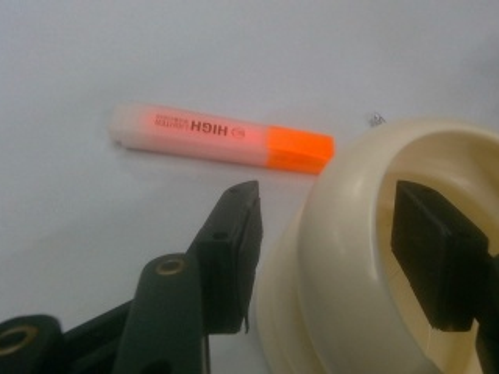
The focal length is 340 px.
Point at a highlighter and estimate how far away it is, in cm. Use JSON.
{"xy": [222, 139], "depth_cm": 18.1}
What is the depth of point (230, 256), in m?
0.07
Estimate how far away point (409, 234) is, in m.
0.09
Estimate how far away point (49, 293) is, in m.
0.14
